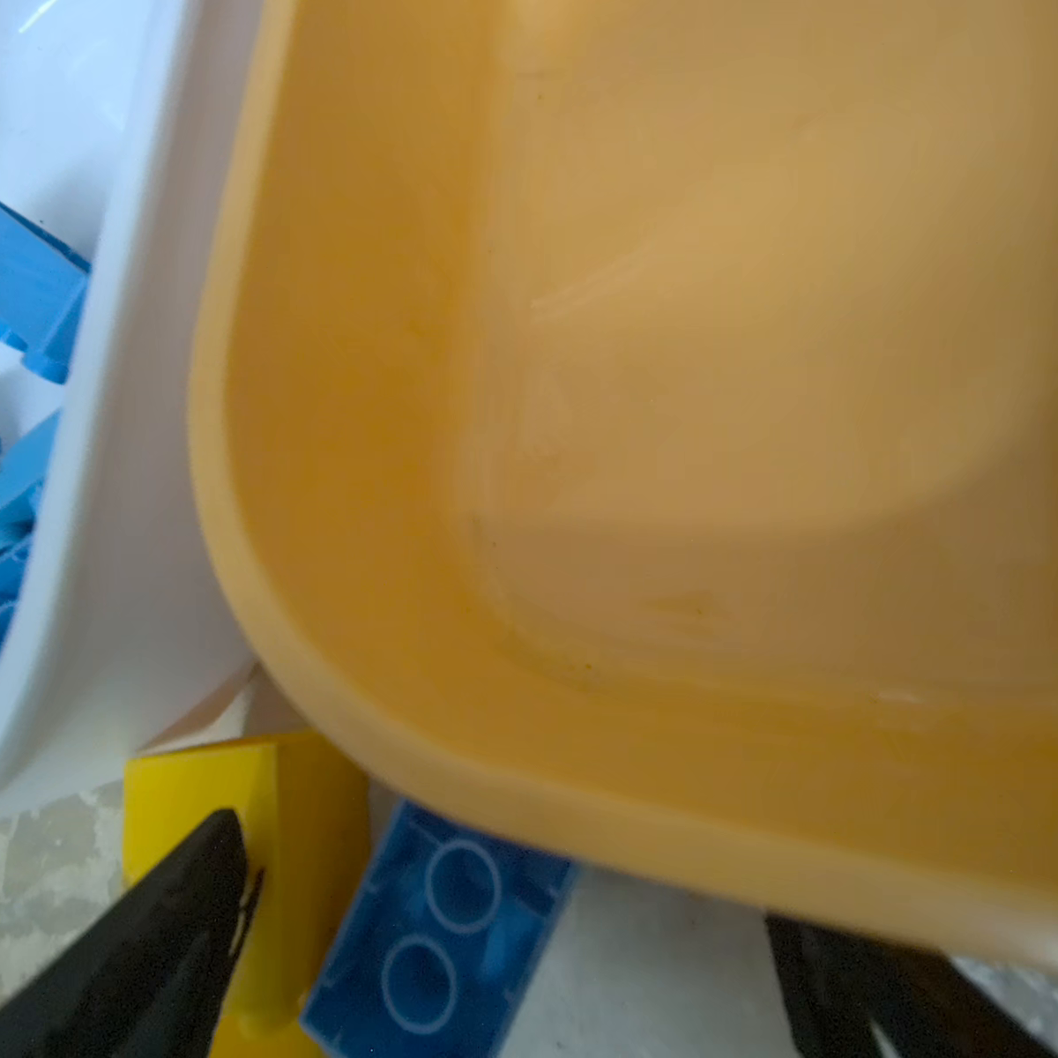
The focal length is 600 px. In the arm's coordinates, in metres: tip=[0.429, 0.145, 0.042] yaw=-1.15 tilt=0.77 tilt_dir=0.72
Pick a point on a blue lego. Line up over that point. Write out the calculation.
Blue lego: at (454, 912)
Where the gripper would land: (505, 856)
Error right in the image: about -0.009 m
Error up in the image: about -0.008 m
Image right, in the arm's axes = (cos(yaw), sin(yaw)) = (cos(-1.15), sin(-1.15)) = (0.408, -0.913)
Image up, in the arm's axes = (-sin(yaw), cos(yaw)) = (0.913, 0.408)
Move = error right * image right + error up * image up = -0.009 * (0.408, -0.913) + (-0.008) * (0.913, 0.408) = (-0.011, 0.005) m
New position = tip + move = (0.429, 0.145) + (-0.011, 0.005) = (0.418, 0.150) m
Distance to move = sqrt((-0.011)^2 + 0.005^2) = 0.012 m
Already lined up (within 0.02 m)? 0.012 < 0.02, so yes
